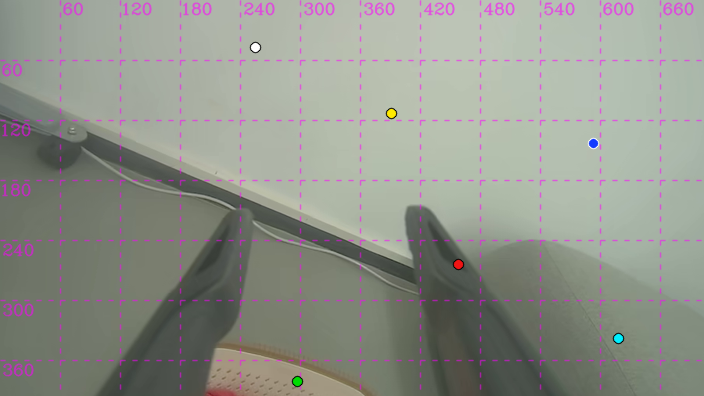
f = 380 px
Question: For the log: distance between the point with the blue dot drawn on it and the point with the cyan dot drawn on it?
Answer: Best guess: 0.369 m.

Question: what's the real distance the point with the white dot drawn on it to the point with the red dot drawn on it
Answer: It's about 0.599 m.

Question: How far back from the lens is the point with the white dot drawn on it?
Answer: Depth: 0.595 m.

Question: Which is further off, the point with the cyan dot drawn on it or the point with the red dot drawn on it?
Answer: My answer is the point with the cyan dot drawn on it.

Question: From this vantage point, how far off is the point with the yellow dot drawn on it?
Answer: I'd say 0.679 m.

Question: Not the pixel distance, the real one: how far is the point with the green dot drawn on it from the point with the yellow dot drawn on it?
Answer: 0.454 m or so.

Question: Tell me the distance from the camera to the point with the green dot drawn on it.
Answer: Approximately 0.478 m.

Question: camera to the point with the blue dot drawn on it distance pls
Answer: Approximately 0.729 m.

